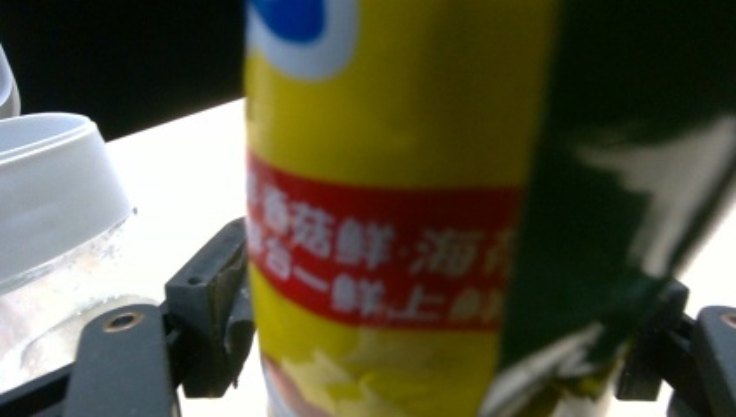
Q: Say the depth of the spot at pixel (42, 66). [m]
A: 0.598
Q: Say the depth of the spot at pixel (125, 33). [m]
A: 0.645
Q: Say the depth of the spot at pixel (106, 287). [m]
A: 0.153
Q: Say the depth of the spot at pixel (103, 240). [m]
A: 0.149
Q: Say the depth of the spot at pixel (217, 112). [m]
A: 0.568
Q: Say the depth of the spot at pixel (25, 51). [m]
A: 0.579
